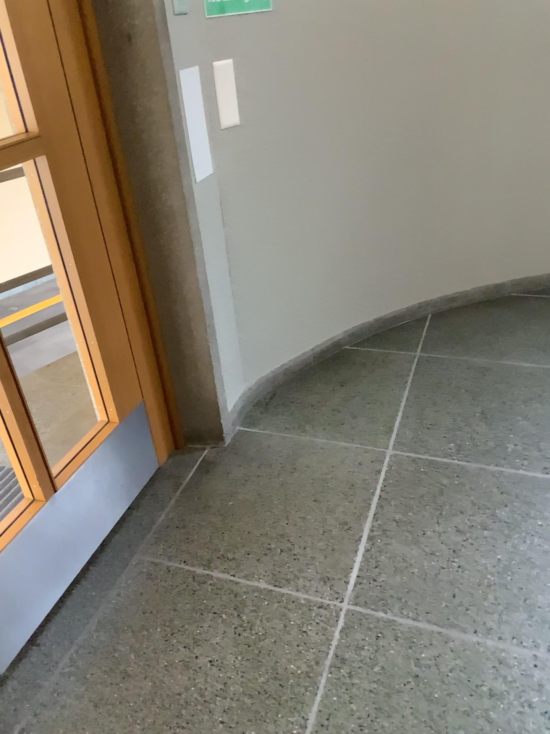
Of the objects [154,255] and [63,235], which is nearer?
[63,235]

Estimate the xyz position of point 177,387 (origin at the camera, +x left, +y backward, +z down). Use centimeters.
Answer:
(36, -224, 10)

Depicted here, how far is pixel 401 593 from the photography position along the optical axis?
1.70 m

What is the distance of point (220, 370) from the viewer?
90.3 inches

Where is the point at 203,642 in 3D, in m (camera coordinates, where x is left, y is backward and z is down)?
(0.19, -1.63, 0.76)

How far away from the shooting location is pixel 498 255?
3.18 meters

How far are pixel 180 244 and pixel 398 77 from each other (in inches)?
50.4

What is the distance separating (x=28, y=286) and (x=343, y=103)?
5.24 feet

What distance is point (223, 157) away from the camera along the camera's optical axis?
2.14 m

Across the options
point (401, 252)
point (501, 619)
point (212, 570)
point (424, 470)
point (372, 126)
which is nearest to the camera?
point (501, 619)

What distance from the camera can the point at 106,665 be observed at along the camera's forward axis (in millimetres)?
1593

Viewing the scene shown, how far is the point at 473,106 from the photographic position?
2746 millimetres

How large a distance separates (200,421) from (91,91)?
1183 millimetres

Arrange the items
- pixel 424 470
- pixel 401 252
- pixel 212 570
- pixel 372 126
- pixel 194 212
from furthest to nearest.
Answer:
1. pixel 401 252
2. pixel 372 126
3. pixel 424 470
4. pixel 194 212
5. pixel 212 570

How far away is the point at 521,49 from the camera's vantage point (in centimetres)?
270

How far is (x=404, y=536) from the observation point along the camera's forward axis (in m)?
1.89

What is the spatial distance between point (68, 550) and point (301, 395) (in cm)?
116

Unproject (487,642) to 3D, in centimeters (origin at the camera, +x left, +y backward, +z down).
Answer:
(-55, -156, 73)

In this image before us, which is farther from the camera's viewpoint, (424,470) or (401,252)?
(401,252)

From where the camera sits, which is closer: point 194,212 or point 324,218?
point 194,212

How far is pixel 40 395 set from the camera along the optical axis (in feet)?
8.75

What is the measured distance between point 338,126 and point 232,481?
4.82 ft

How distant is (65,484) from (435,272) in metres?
2.11
